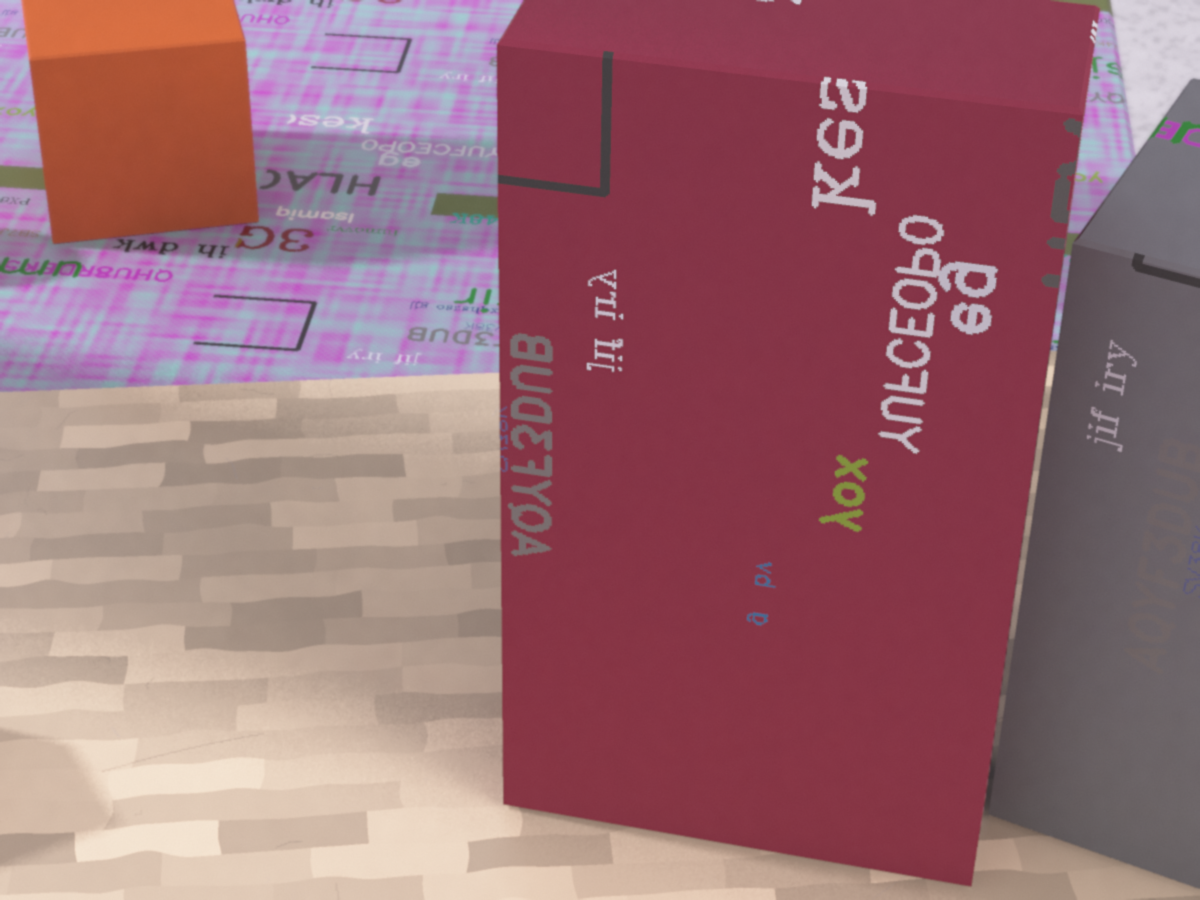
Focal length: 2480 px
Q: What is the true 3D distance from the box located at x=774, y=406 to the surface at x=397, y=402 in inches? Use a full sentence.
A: The vector from the box located at x=774, y=406 to the surface at x=397, y=402 has a length of 7.8 inches.
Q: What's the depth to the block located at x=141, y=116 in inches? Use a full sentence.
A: From the viewpoint of this photo, the block located at x=141, y=116 is 25.2 inches away.
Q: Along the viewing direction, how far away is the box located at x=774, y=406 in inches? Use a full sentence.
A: By my estimate, the box located at x=774, y=406 is 16.4 inches from the camera.
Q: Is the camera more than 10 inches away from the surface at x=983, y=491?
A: Yes
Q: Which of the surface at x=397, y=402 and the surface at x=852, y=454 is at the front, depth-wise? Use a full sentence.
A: Between the surface at x=397, y=402 and the surface at x=852, y=454, the lens is nearest to the surface at x=852, y=454.
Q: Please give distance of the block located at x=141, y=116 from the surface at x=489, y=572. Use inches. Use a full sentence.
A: The segment joining the block located at x=141, y=116 and the surface at x=489, y=572 has a length of 7.0 inches.
